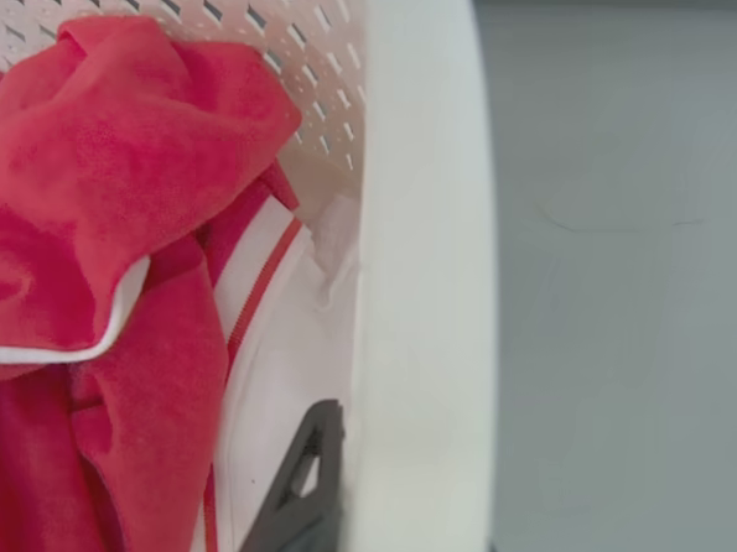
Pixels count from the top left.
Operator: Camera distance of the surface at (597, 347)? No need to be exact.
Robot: about 29 centimeters
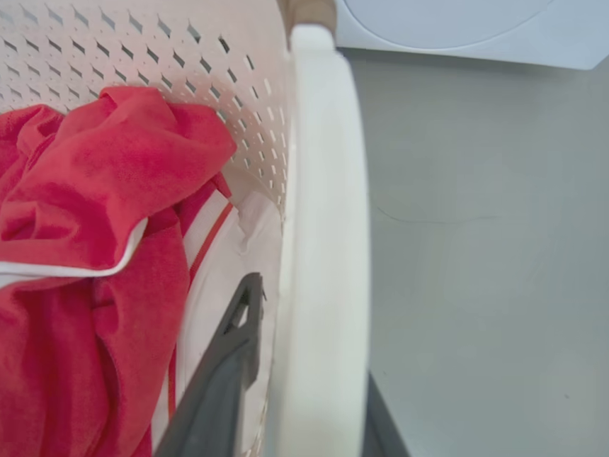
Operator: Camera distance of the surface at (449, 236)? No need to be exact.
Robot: about 20 centimeters
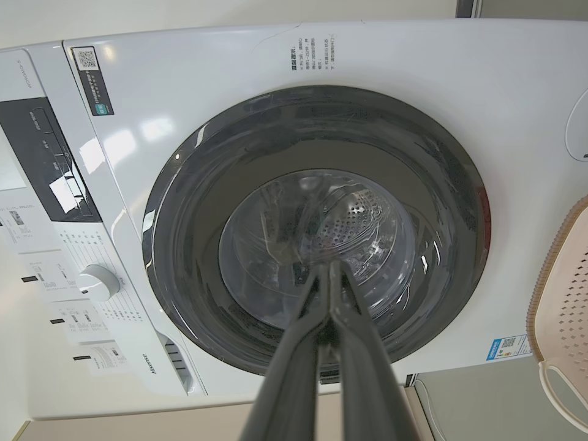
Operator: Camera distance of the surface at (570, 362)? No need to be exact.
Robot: about 39 centimeters
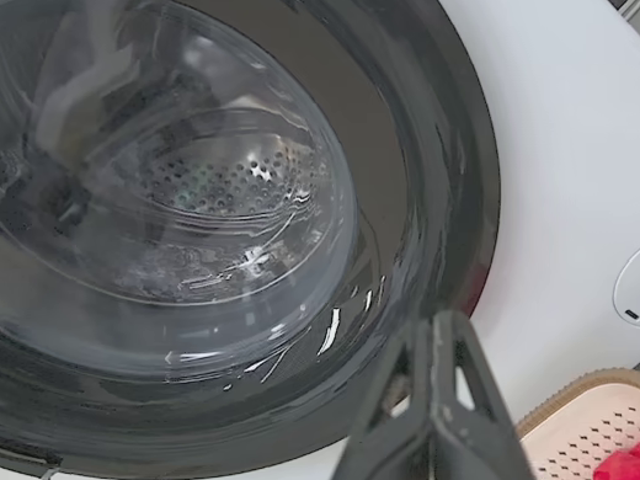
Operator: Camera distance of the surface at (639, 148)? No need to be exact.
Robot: about 40 centimeters
